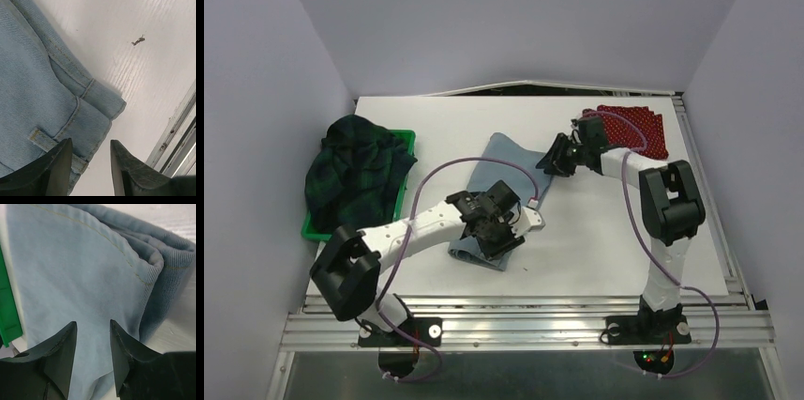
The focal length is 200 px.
Is the small dark scrap at pixel 138,40 within a radius of 2 inches around the gripper fingertips? Write 1 for yes and 0 for no. -> 0
How much lateral travel brings the tool tip in line with the denim at pixel 1,82? -> left by 3.4 inches
How far must the end effector move forward until its tips are level with the denim at pixel 1,82? -> 2.4 inches
